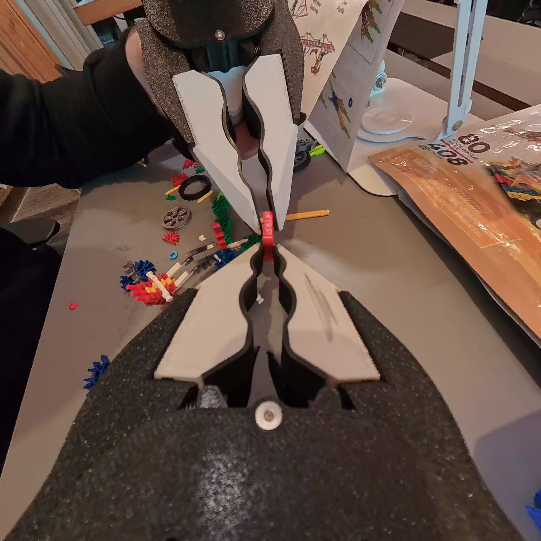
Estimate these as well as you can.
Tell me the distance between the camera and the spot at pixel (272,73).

About 13.5 cm.

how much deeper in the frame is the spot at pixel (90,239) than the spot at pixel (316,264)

About 8.5 cm.

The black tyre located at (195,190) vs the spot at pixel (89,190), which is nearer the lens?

The black tyre located at (195,190).

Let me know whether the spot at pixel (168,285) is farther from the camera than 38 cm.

No.

